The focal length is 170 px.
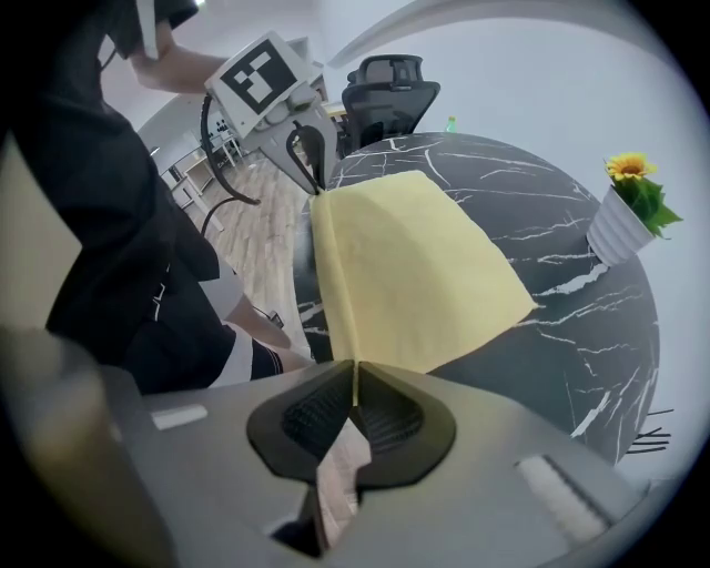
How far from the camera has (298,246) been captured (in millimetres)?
202

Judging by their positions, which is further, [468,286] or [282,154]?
[282,154]

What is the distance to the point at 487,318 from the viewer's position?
122mm

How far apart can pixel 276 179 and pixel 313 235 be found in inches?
101.82

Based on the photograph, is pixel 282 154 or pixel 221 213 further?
pixel 221 213

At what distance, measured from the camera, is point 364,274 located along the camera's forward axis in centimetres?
16.2

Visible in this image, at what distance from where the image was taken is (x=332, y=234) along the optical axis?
0.198 metres

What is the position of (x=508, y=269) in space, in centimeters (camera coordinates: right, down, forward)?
(15.8, -1.1, 14.1)

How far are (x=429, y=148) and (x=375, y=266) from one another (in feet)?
1.218

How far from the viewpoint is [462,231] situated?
6.89 inches

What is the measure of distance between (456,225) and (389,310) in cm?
13.4

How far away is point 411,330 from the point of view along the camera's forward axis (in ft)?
0.448

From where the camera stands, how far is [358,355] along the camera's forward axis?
0.422 feet

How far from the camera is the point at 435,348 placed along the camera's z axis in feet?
0.390

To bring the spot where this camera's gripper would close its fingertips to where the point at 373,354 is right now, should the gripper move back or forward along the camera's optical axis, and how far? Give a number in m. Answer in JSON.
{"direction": "forward", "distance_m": 0.027}

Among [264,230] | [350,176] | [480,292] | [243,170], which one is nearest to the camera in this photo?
[480,292]

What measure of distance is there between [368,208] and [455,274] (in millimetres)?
140

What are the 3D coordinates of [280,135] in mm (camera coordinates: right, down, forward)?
(-88, -162, 144)

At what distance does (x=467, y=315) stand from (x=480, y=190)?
22.0cm

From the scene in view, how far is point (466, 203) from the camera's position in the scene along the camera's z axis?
0.200 metres

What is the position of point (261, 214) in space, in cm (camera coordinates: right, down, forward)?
(-106.3, -70.9, 161.4)

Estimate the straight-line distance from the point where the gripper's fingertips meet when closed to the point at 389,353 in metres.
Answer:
0.043

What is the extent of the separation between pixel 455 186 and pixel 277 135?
10.14 inches

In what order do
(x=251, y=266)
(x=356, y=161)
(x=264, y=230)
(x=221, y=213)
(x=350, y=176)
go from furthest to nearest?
1. (x=221, y=213)
2. (x=264, y=230)
3. (x=251, y=266)
4. (x=356, y=161)
5. (x=350, y=176)

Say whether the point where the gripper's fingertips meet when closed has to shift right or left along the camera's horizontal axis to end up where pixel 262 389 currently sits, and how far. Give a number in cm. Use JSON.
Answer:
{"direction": "left", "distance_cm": 3.4}

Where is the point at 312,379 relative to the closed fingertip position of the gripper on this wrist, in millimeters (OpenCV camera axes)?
(-16, -2, -31)

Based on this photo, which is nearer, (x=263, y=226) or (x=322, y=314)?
(x=322, y=314)
